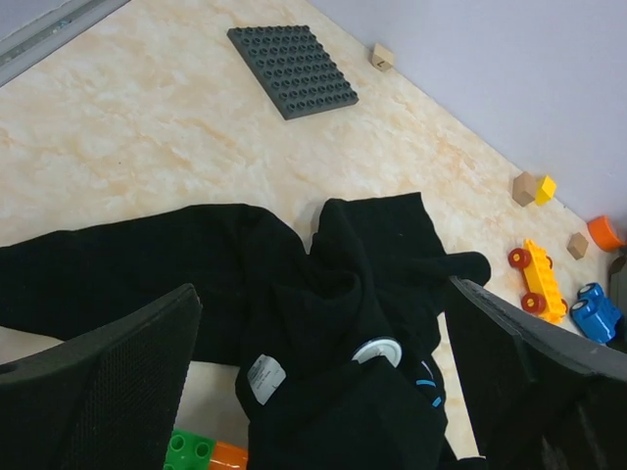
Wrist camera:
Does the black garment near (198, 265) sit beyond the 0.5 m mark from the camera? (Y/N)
N
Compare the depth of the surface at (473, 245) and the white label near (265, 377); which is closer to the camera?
the white label near (265, 377)
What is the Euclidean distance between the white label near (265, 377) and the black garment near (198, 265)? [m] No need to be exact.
approximately 0.10 m
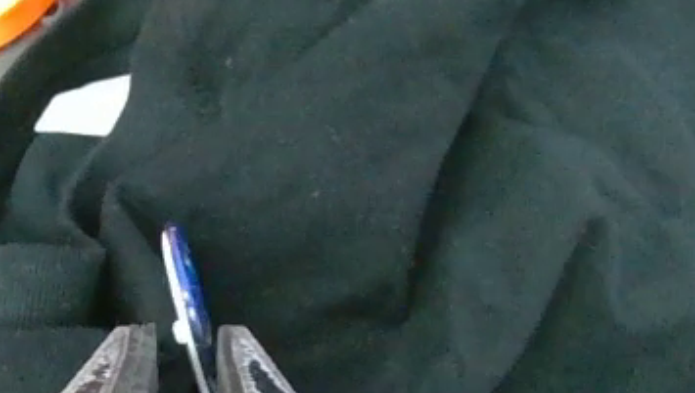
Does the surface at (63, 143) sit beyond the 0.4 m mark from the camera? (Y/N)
N
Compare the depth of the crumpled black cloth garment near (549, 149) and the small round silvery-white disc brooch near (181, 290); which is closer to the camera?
the small round silvery-white disc brooch
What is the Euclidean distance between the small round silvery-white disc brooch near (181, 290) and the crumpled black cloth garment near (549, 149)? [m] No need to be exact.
approximately 0.09 m
